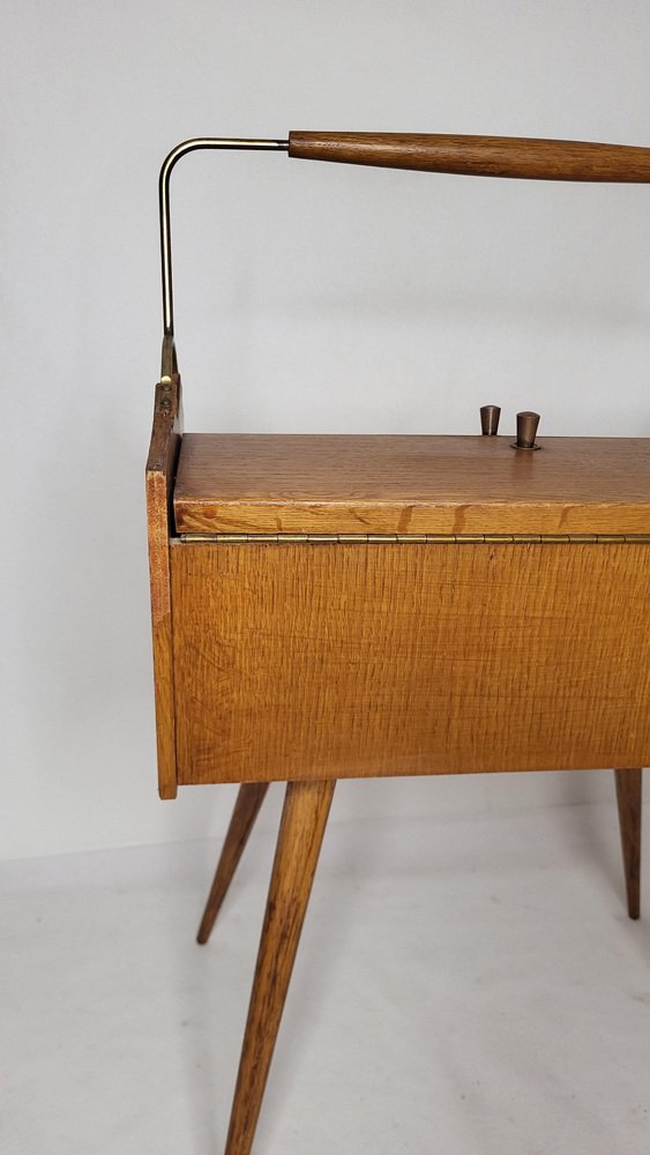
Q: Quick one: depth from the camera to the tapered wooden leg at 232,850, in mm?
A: 1390 mm
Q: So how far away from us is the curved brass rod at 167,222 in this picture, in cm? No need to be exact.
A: 111 cm
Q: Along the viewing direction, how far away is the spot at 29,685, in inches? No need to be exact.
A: 59 in
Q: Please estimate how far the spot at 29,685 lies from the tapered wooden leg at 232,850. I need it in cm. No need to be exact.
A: 26 cm
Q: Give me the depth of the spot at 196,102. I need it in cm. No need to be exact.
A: 136 cm
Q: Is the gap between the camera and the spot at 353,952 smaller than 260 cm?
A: yes
